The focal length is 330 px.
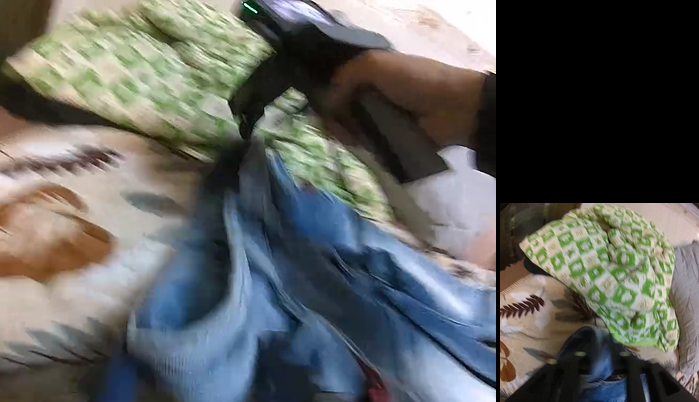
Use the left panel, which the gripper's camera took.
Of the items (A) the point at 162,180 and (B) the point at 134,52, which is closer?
(A) the point at 162,180

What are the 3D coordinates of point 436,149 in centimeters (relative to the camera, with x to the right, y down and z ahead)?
(12.1, -3.7, 18.6)

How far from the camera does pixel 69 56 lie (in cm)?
38.7

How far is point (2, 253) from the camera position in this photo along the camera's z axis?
16.7 cm

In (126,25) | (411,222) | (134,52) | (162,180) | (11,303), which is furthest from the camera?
(411,222)

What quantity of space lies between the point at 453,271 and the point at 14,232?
652 millimetres

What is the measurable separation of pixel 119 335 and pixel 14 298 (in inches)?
2.63

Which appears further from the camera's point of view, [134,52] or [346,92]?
[134,52]

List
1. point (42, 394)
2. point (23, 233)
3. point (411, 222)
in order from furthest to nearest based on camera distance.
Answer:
point (411, 222) > point (23, 233) > point (42, 394)

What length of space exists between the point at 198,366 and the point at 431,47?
1.078 m

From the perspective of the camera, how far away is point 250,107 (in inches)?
10.91

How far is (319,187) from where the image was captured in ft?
1.705

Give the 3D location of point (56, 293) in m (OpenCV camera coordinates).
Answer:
(-0.111, 0.051, 0.162)

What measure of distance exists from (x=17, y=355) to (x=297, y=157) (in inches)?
17.72

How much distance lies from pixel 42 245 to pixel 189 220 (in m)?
0.135

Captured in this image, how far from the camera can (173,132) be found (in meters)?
0.442

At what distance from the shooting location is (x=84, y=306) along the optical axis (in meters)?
0.164

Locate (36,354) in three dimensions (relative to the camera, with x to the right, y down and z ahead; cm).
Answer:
(-10.4, 7.4, 12.5)

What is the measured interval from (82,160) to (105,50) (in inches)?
7.56

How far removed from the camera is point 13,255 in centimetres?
16.9

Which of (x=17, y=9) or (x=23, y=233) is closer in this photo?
(x=23, y=233)

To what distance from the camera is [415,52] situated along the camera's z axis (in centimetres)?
83.9

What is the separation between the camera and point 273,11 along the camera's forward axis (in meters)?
0.220
